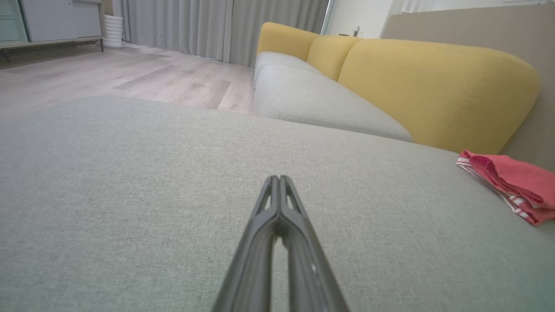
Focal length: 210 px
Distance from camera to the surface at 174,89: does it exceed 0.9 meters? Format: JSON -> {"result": true}
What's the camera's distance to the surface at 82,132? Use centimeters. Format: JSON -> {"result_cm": 27.2}
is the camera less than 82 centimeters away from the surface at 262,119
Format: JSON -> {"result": true}
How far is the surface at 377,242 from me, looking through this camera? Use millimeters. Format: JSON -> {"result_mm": 218}
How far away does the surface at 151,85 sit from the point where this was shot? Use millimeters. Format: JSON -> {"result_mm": 1660}
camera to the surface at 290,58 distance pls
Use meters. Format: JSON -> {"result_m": 2.125}
